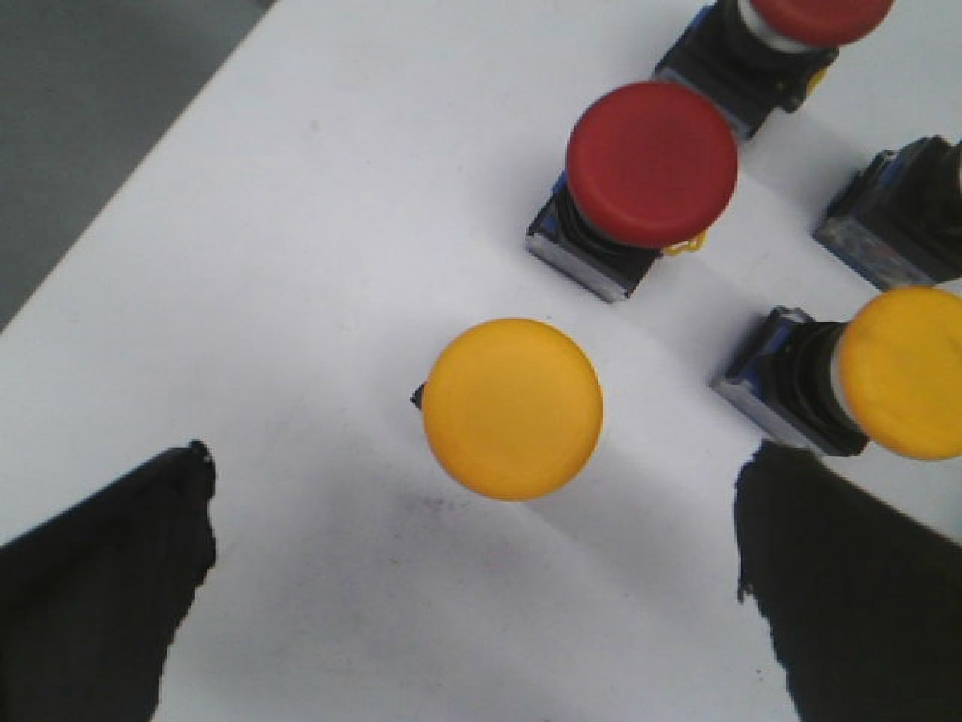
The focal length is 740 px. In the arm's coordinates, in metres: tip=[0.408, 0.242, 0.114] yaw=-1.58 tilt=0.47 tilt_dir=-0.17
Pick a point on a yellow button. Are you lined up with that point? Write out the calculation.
Yellow button: pixel (514, 408)
Spot straight below the gripper: (441, 475)
Gap right in the picture ≈ 0.010 m
Gap up in the picture ≈ 0.021 m
Picture right, in the arm's axes = (cos(yaw), sin(yaw)) = (cos(-1.58), sin(-1.58)) = (-0.009, -1.000)
Picture up, in the arm's axes = (-sin(yaw), cos(yaw)) = (1.000, -0.009)
Move = gap right × picture right + gap up × picture up = 0.010 × (-0.009, -1.000) + 0.021 × (1.000, -0.009) = (0.021, -0.010) m
Goal = tip + move = (0.408, 0.242) + (0.021, -0.010) = (0.429, 0.232) m
Distance to move = √(0.021² + (-0.010)²) = 0.023 m
Lined up (within 0.02 m)? 0.023 ≥ 0.02, so no
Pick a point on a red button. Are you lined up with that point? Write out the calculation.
Red button: pixel (651, 163)
Spot straight below the gripper: (441, 475)
Gap right in the picture ≈ 0.039 m
Gap up in the picture ≈ 0.075 m
Picture right, in the arm's axes = (cos(yaw), sin(yaw)) = (cos(-1.58), sin(-1.58)) = (-0.009, -1.000)
Picture up, in the arm's axes = (-sin(yaw), cos(yaw)) = (1.000, -0.009)
Move = gap right × picture right + gap up × picture up = 0.039 × (-0.009, -1.000) + 0.075 × (1.000, -0.009) = (0.075, -0.040) m
Goal = tip + move = (0.408, 0.242) + (0.075, -0.040) = (0.483, 0.202) m
Distance to move = √(0.075² + (-0.040)²) = 0.085 m
Lined up (within 0.02 m)? 0.085 ≥ 0.02, so no
